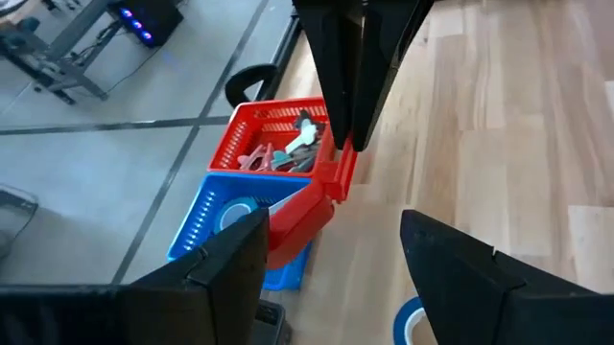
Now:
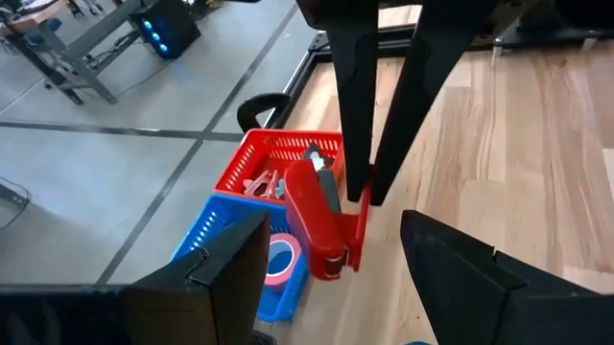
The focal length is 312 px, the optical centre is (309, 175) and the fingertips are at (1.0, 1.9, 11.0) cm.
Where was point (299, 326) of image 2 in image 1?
[307, 293]
